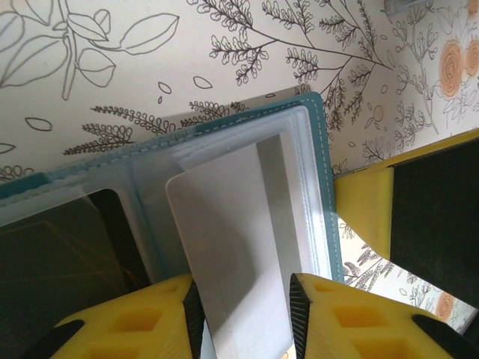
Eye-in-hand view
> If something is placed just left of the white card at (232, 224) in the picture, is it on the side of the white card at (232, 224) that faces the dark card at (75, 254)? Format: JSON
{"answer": "yes"}
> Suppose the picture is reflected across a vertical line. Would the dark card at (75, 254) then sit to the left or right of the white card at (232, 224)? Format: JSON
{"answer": "right"}
